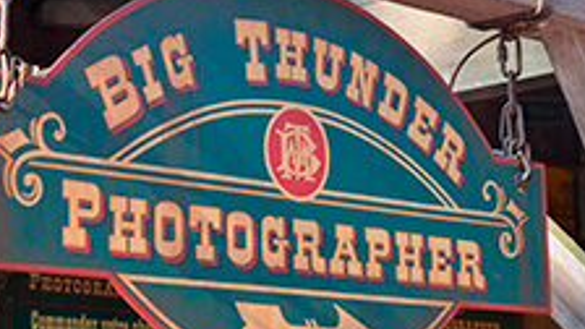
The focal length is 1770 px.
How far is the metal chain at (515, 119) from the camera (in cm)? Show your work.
Opposite edges: (504, 33), (518, 184)
Real size: about 36.1 cm
Size in the image = sqrt((518 - 504)^2 + (184 - 33)^2) = 152 px
Depth = focal length * real size / size in the image = 1770 * 36.1 / 152 = 420.4 cm
